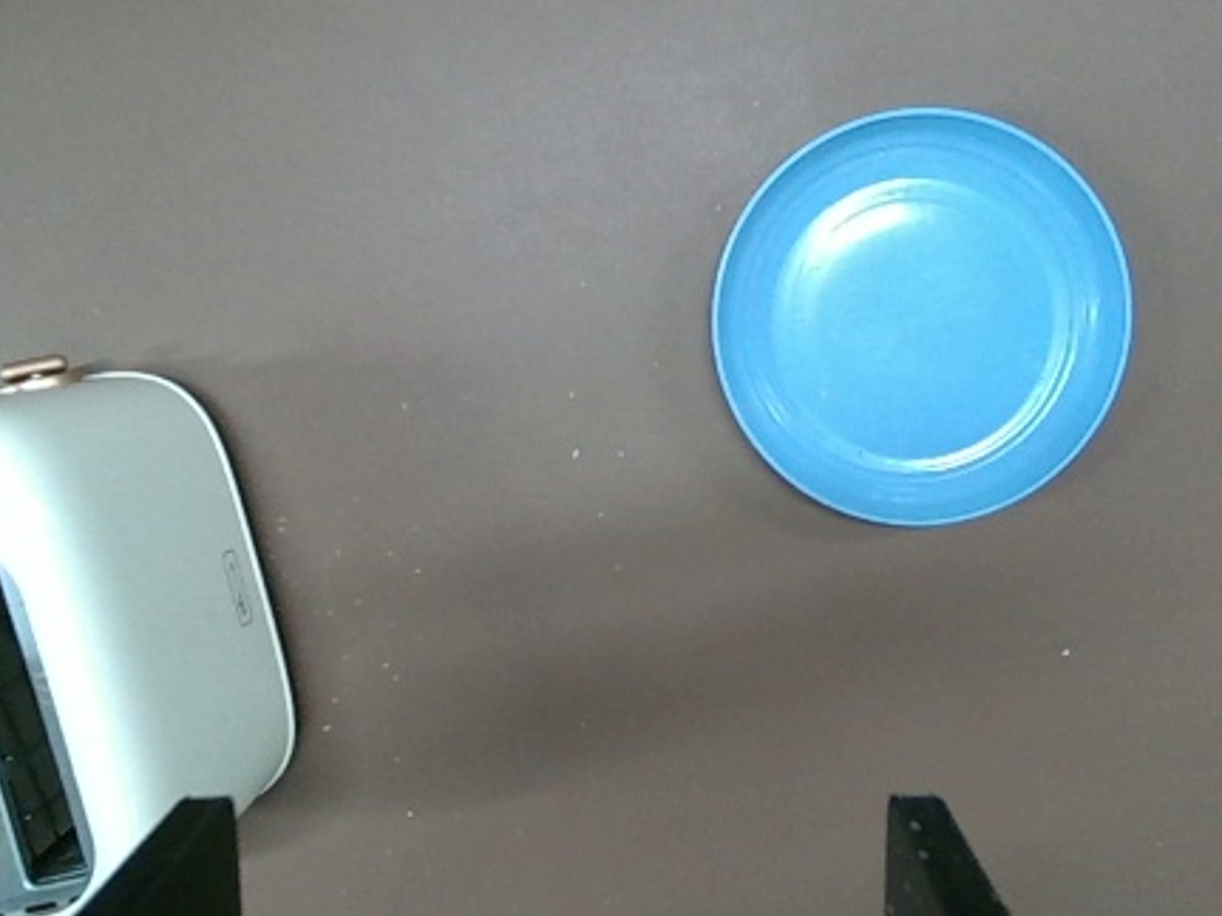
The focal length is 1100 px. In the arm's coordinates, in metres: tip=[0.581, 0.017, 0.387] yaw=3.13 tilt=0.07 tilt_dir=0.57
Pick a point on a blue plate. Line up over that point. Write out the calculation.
Blue plate: at (925, 279)
Going straight down, the gripper lands at: (664, 425)
Gap right in the picture ≈ 0.129 m
Gap up in the picture ≈ 0.072 m
Picture right, in the arm's axes = (cos(yaw), sin(yaw)) = (cos(3.13), sin(3.13)) = (-1.000, 0.012)
Picture up, in the arm's axes = (-sin(yaw), cos(yaw)) = (-0.012, -1.000)
Move = gap right × picture right + gap up × picture up = 0.129 × (-1.000, 0.012) + 0.072 × (-0.012, -1.000) = (-0.130, -0.070) m
Target = tip + move = (0.581, 0.017) + (-0.130, -0.070) = (0.451, -0.053) m
Distance to move = √((-0.130)² + (-0.070)²) = 0.148 m
Lined up before the move (within 0.02 m)? 0.148 ≥ 0.02, so no
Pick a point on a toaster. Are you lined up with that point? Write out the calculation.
Toaster: at (49, 531)
Going straight down, the gripper lands at: (664, 425)
Gap right in the picture ≈ -0.226 m
Gap up in the picture ≈ -0.015 m
Picture right, in the arm's axes = (cos(yaw), sin(yaw)) = (cos(3.13), sin(3.13)) = (-1.000, 0.012)
Picture up, in the arm's axes = (-sin(yaw), cos(yaw)) = (-0.012, -1.000)
Move = gap right × picture right + gap up × picture up = -0.226 × (-1.000, 0.012) + (-0.015) × (-0.012, -1.000) = (0.226, 0.012) m
Target = tip + move = (0.581, 0.017) + (0.226, 0.012) = (0.807, 0.029) m
Distance to move = √(0.226² + 0.012²) = 0.226 m
Lined up (within 0.02 m)? 0.226 ≥ 0.02, so no
